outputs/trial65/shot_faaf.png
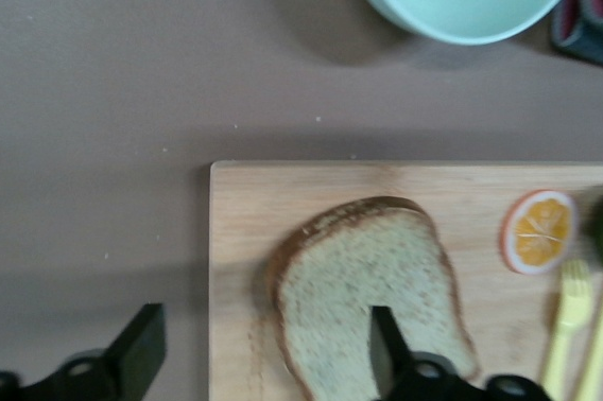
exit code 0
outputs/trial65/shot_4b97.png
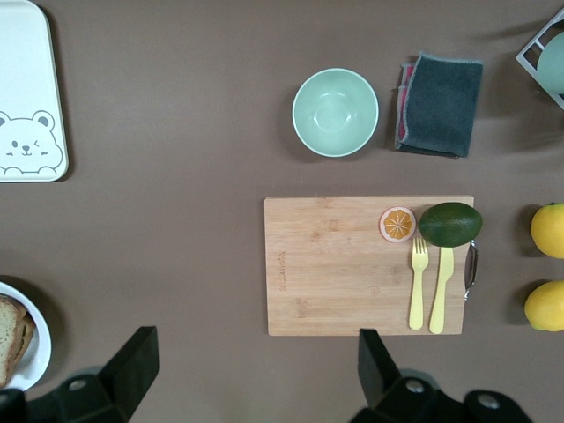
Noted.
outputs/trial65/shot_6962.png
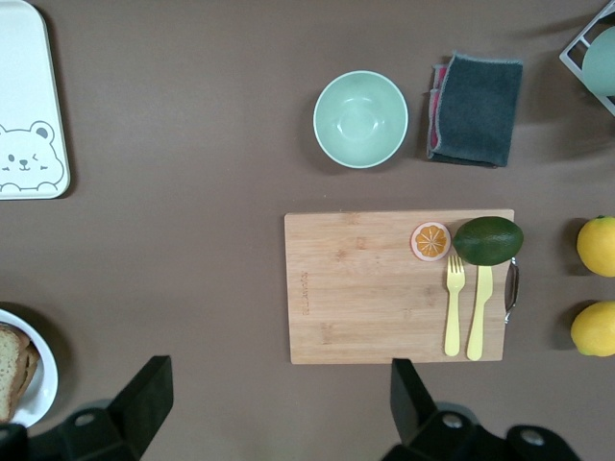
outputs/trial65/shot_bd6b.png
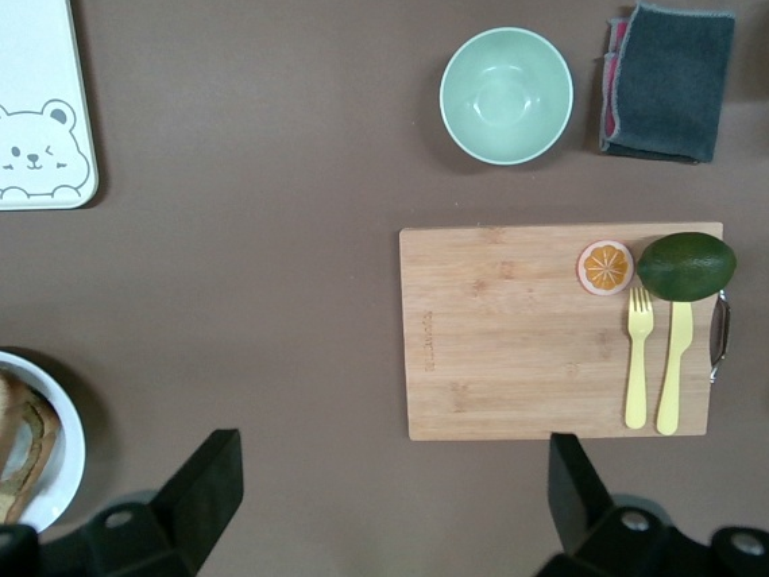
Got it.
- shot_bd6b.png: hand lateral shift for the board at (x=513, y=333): Right: 0.098 metres
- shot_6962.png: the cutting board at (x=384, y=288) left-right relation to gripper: Right
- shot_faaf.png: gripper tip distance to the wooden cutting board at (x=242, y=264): 0.067 metres
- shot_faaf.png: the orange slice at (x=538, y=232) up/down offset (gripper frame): Up: 0.007 metres
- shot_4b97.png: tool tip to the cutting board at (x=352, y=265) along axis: 0.391 metres
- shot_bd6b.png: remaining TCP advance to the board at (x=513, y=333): 0.390 metres
